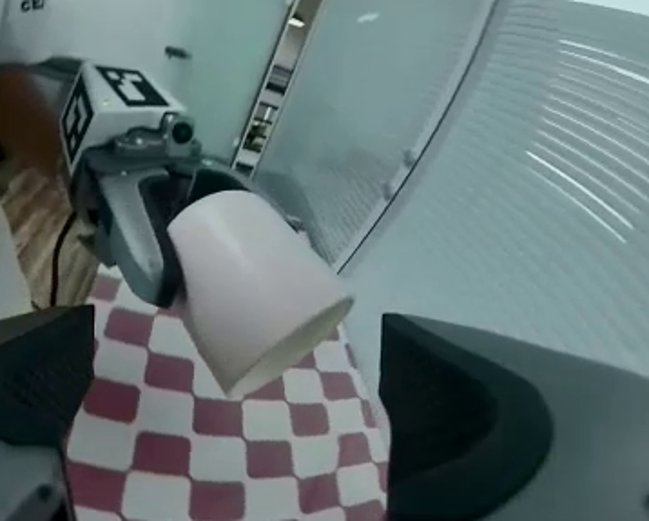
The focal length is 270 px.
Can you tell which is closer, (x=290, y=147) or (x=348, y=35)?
(x=348, y=35)

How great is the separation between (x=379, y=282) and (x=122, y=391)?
0.612m

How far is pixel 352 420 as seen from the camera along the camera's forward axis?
0.602m

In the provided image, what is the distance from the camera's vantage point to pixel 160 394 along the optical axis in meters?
0.421

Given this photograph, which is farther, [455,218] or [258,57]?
[258,57]

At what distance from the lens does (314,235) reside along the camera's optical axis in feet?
3.358

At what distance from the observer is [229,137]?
2382 millimetres

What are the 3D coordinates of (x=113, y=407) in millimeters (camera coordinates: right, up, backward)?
(-317, -267, -359)

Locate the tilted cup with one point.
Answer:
[254, 291]

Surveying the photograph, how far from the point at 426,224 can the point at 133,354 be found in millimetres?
663

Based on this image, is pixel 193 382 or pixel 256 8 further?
pixel 256 8

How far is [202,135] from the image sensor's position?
2260 mm

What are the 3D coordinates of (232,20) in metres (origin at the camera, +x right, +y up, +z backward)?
(-0.663, 2.020, -1.672)

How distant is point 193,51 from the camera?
5.610 feet

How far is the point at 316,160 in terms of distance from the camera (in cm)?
109.0

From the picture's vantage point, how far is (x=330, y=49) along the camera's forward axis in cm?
105.5

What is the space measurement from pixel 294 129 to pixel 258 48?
54.33 inches

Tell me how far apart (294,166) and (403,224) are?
0.737 meters
